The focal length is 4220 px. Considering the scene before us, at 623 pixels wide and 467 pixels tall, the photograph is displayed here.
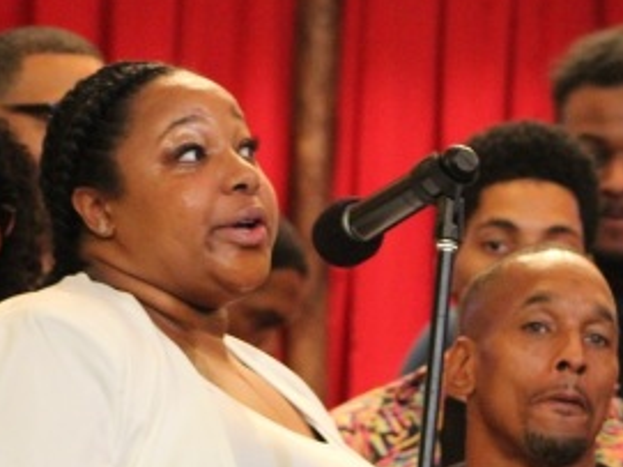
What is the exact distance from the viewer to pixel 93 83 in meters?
4.68

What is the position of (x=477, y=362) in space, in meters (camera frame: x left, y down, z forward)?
(-0.22, 0.17, 5.62)

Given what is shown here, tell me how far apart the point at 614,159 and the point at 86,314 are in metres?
3.38

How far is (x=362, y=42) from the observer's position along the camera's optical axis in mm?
10679

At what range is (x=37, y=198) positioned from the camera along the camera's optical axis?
19.1 feet

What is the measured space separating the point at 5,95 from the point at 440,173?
315cm

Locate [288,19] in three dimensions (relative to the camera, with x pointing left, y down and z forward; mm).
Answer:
(58, -540, 10679)

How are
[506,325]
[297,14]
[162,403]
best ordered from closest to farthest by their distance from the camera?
[162,403] → [506,325] → [297,14]

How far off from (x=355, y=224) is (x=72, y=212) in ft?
1.62

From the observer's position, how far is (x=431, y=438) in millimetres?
4092

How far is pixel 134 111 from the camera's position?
459 cm

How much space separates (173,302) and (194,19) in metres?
6.10

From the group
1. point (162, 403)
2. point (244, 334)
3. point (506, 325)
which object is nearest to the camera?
point (162, 403)

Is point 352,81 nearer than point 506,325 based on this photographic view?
No

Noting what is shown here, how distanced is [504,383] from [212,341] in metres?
0.89

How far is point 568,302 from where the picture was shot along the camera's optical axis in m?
5.54

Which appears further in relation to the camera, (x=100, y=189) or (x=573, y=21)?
(x=573, y=21)

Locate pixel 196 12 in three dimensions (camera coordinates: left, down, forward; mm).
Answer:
(289, -554, 10621)

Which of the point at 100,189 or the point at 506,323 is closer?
the point at 100,189

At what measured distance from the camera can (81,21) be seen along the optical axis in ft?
34.7

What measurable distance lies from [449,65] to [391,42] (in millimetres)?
156

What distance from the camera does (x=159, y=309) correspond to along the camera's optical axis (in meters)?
4.54

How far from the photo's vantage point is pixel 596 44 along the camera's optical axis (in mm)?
7728
